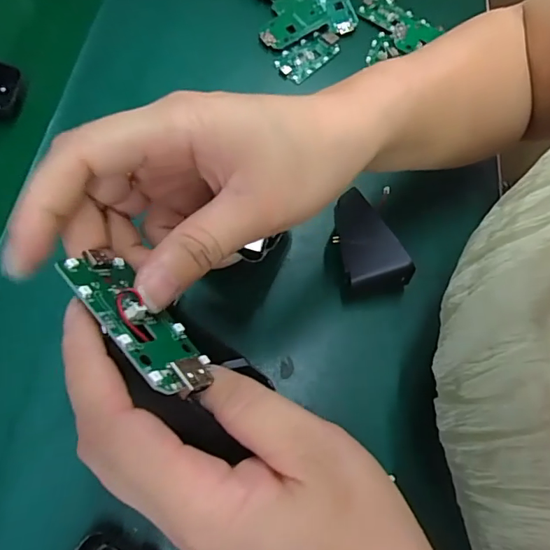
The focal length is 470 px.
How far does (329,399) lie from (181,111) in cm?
21.2

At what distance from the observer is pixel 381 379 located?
0.313 m

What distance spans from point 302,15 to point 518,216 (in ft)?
0.980

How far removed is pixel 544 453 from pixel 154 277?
0.143 meters

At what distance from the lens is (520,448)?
165 mm

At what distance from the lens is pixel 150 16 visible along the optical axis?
1.315 feet

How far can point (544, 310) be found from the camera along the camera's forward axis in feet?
0.554

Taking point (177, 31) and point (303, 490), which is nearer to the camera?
point (303, 490)

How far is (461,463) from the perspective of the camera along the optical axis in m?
0.198

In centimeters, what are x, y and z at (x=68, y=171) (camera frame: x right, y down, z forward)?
(-6.6, -3.3, 15.0)

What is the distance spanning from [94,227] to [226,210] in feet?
0.169

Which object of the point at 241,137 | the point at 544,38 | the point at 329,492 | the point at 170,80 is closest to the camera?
the point at 329,492

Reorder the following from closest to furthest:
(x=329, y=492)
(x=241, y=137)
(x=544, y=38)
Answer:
1. (x=329, y=492)
2. (x=241, y=137)
3. (x=544, y=38)

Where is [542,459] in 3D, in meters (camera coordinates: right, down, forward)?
(0.088, 0.061, 0.156)

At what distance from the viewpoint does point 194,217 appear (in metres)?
0.172

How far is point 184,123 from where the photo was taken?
158 mm

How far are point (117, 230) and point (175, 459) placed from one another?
96 millimetres

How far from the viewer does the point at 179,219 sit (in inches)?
8.13

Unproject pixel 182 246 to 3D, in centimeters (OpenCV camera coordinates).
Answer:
(-3.3, -1.0, 16.7)

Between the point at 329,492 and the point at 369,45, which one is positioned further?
the point at 369,45

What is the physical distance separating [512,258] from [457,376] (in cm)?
5.6

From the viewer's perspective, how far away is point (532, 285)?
0.567ft

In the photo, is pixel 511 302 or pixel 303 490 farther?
pixel 511 302
